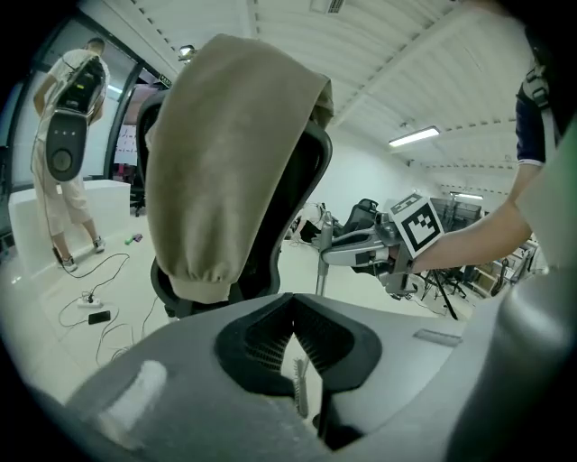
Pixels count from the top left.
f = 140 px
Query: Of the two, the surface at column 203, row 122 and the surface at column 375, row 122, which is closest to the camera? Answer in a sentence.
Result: For the surface at column 203, row 122 versus the surface at column 375, row 122, closer to the camera is the surface at column 203, row 122.
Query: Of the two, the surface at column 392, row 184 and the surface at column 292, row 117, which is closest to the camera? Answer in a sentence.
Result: For the surface at column 392, row 184 versus the surface at column 292, row 117, closer to the camera is the surface at column 292, row 117.
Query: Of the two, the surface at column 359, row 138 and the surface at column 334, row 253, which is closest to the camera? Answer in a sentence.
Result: For the surface at column 359, row 138 versus the surface at column 334, row 253, closer to the camera is the surface at column 334, row 253.
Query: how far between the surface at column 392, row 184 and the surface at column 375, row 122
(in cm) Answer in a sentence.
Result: The segment joining the surface at column 392, row 184 and the surface at column 375, row 122 has a length of 176.8 cm.
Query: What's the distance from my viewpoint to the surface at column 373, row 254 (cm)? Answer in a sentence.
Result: The surface at column 373, row 254 sits 19.1 cm from the camera.
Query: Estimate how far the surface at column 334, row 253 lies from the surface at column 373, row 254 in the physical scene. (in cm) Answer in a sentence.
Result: The direct distance between the surface at column 373, row 254 and the surface at column 334, row 253 works out to 6.3 cm.
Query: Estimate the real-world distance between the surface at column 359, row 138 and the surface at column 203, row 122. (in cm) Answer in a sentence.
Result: A string stretched from the surface at column 359, row 138 to the surface at column 203, row 122 would measure 379.1 cm.
